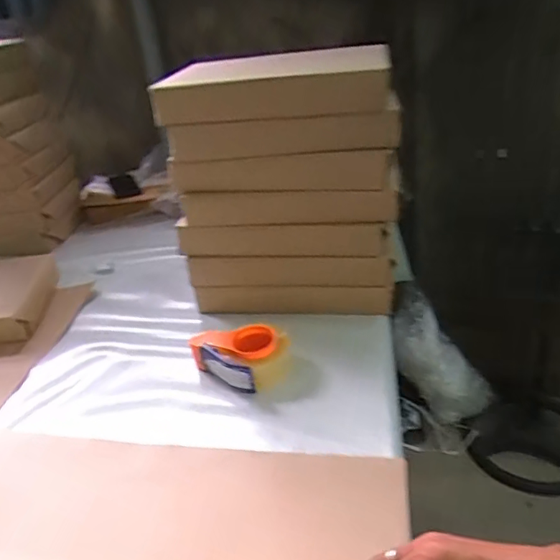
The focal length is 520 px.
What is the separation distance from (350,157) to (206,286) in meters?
0.391

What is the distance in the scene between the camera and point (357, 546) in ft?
1.808

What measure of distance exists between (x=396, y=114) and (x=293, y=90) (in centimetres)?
17.4

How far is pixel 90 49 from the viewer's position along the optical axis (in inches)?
61.75

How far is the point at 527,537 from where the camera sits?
5.474ft

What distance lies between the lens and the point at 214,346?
0.873 metres

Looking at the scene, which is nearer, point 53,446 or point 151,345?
point 53,446

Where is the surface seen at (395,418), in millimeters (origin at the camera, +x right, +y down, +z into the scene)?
(185, 222, 830)

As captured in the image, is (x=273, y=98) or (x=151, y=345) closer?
(x=273, y=98)

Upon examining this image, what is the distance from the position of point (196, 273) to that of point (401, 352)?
95.0 centimetres

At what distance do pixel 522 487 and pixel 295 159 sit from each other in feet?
4.448

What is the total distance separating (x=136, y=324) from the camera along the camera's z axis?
105.8cm

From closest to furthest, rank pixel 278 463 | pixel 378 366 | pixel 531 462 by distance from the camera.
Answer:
pixel 278 463, pixel 378 366, pixel 531 462

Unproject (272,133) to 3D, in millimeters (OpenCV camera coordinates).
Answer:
(-13, -252, 892)

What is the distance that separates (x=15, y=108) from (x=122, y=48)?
0.410m

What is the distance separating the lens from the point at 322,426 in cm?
75.8

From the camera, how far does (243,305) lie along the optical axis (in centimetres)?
106.0

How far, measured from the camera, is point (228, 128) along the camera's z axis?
0.885 metres

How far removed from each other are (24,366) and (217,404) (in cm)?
43.1

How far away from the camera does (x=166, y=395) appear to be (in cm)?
87.0

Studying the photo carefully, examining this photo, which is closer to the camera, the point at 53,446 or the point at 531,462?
the point at 53,446

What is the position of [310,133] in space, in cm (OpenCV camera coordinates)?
(5.2, -25.1, 88.9)

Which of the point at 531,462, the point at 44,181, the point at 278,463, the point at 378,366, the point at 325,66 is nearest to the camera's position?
the point at 278,463
